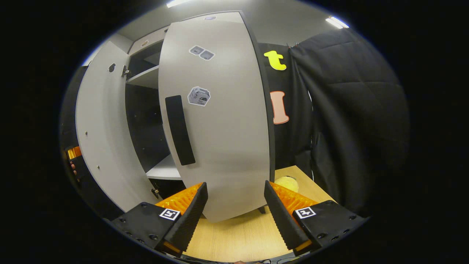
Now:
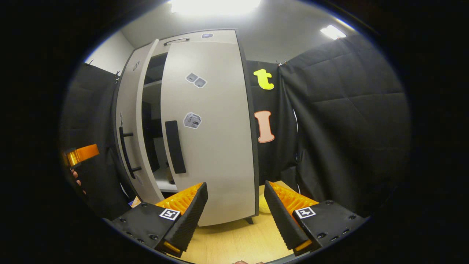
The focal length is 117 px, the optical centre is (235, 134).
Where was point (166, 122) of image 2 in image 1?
[167, 98]
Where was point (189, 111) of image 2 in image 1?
[195, 85]
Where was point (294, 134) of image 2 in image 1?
[309, 116]
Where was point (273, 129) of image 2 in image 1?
[287, 110]
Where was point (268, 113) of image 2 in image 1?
[282, 93]
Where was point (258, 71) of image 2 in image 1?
[269, 52]
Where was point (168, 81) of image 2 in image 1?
[168, 55]
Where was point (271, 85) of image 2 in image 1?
[283, 66]
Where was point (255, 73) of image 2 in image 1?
[265, 54]
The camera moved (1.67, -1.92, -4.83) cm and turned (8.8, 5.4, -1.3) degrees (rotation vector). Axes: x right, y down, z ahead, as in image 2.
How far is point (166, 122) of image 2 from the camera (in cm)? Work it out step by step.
In image 1: (167, 98)
Lens distortion: too large to triangulate
Estimated depth ≈ 22.7 cm
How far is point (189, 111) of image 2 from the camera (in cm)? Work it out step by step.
In image 1: (195, 85)
Lens distortion: too large to triangulate
Estimated depth ≈ 25.6 cm
